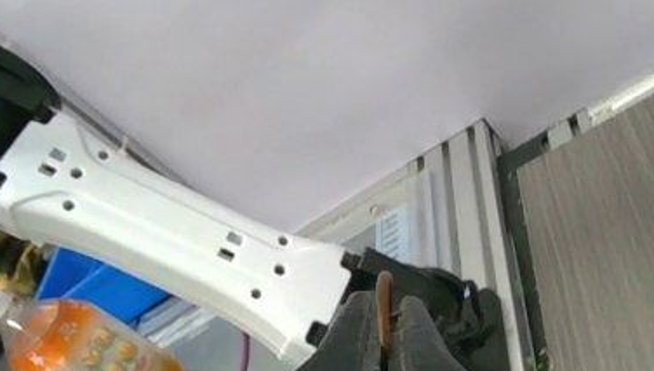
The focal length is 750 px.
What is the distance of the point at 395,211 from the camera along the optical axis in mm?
717

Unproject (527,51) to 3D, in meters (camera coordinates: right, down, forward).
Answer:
(0.182, -0.120, 0.668)

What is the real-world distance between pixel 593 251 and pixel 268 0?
0.344 m

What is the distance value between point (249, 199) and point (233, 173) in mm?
37

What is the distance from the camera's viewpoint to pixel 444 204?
2.205ft

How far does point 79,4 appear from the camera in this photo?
675 millimetres

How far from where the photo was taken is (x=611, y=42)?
0.654m

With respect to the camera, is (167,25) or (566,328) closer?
(566,328)

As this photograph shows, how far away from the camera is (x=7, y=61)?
434mm

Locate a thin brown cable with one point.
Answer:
[383, 296]

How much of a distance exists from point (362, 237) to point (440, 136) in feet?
0.410

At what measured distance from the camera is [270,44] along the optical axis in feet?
2.248

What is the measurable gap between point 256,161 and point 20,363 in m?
0.287

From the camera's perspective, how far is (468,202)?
647mm

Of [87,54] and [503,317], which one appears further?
[87,54]

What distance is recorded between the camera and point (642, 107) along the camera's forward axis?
0.573m

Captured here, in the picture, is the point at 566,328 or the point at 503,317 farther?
the point at 503,317

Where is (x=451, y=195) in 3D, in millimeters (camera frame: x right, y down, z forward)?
(113, 10, 674)
